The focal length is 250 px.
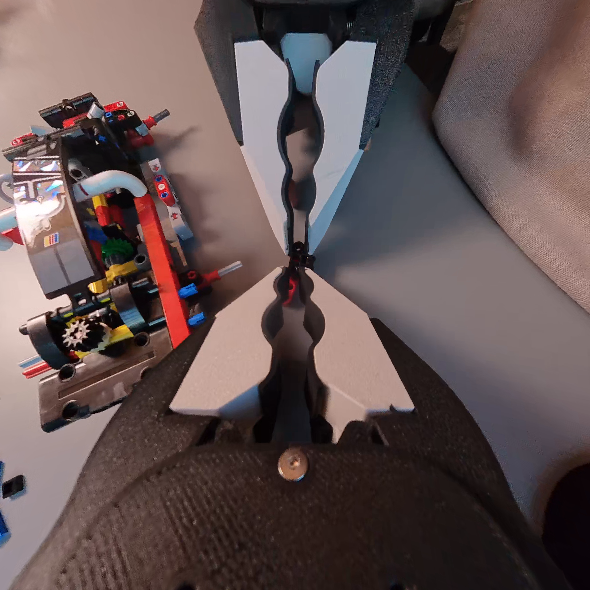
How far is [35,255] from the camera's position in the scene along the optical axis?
0.106 metres

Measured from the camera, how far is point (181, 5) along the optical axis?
11.44 inches

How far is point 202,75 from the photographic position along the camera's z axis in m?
0.244

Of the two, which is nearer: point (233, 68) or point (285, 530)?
point (285, 530)

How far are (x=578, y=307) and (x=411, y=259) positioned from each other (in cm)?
9.9

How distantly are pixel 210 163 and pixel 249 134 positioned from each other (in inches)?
3.75

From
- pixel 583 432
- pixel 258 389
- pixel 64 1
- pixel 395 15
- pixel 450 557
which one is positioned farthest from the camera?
pixel 64 1

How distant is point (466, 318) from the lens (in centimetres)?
15.0

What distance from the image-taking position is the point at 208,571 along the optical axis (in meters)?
0.038

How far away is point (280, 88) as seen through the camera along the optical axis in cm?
11.8

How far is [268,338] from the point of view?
0.097 m

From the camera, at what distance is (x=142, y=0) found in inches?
11.76

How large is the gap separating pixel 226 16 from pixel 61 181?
0.104 metres

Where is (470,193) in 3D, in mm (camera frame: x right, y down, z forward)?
(128, -74, 180)

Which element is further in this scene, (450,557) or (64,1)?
(64,1)

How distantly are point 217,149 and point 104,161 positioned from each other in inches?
3.29

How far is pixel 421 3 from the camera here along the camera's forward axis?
19.8 centimetres

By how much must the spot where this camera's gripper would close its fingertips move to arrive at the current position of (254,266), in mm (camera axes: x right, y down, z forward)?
(-28, -5, 18)

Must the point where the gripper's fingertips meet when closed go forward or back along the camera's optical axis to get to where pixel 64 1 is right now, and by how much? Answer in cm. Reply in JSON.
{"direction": "forward", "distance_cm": 15.6}

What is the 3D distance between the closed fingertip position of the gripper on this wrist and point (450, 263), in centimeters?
10.3

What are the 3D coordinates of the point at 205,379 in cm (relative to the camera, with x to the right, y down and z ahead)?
(-2.6, 2.5, 7.2)

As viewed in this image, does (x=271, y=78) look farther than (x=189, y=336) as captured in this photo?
Yes

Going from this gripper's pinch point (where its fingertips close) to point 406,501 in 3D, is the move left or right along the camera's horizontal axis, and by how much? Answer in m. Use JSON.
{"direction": "right", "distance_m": 0.020}

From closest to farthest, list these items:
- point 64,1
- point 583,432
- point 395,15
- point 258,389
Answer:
1. point 258,389
2. point 395,15
3. point 583,432
4. point 64,1

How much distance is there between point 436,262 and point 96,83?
361 millimetres

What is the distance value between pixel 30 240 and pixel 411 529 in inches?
6.36

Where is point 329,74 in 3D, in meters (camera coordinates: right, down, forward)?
(0.016, -0.102, 0.114)
